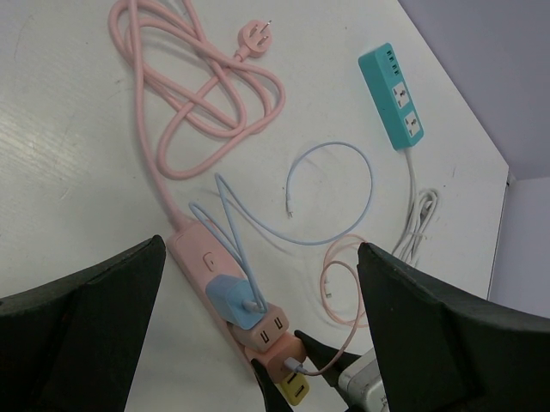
Suppose someone pokes the blue charger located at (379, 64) so it slides left in the picture; does it go toward the centre or away from the centre of the frame?
A. away from the centre B. toward the centre
=> B. toward the centre
If this image were mirrored left-to-right, would the yellow plug then be to the right or left of the blue charger?
A. left B. right
=> B. right
If the items were listed from top to bottom as they appear in the image, would the blue charger come after the yellow plug?
A. no B. yes
=> A. no
Would a stick that only spans the distance from the camera to the yellow plug be long enough to touch the blue charger from the camera?
A. no B. yes
=> A. no
Trimming the picture strip by strip from its bottom, does the blue charger survive longer than the yellow plug?
A. yes B. no
=> A. yes
